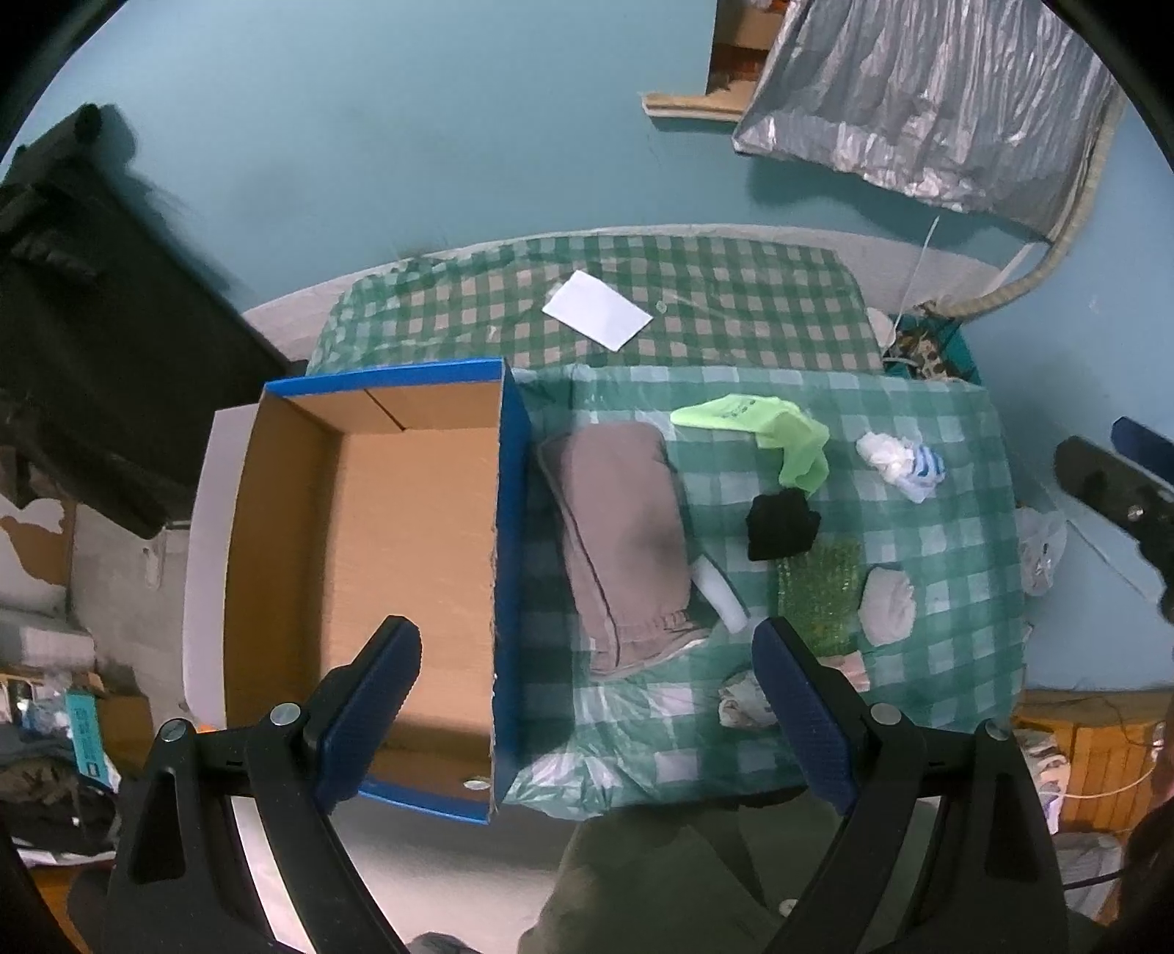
Which has the larger depth value, the white paper sheet or the lime green sock?
The white paper sheet is the farther one.
Could you work out the distance between the black sock ball @ <782, 525> and the lime green sock @ <778, 434>?
Approximately 8.5 centimetres.
which is nearer, the open blue cardboard box or the grey sock ball @ <888, 606>
Closer: the grey sock ball
What's the minimum gripper opening that fits around the folded brown cloth?
Just about 9.1 centimetres.
